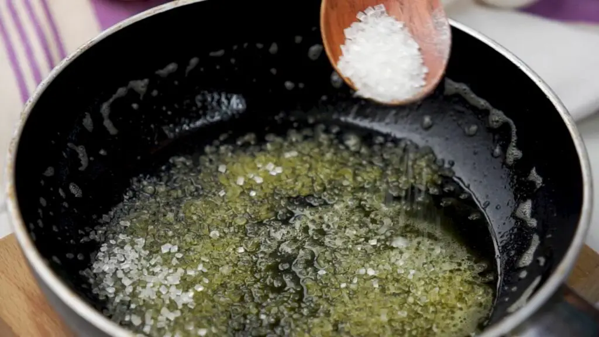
[INFO] the pile of sugar seen at (381, 57) compared to point (502, 18), nearer: pile of sugar seen at (381, 57)
[INFO] distance camera to the melted butter (inches): 13
[INFO] more remote of point (572, 74) and point (132, 247): point (572, 74)
[INFO] lens-to-point (63, 34) distance (inches): 14
[INFO] true distance the pile of sugar seen at (381, 57) to the melted butter seen at (289, 243) (inches): 3
[INFO] 3D dist point (502, 18) to point (132, 247) (inches): 7
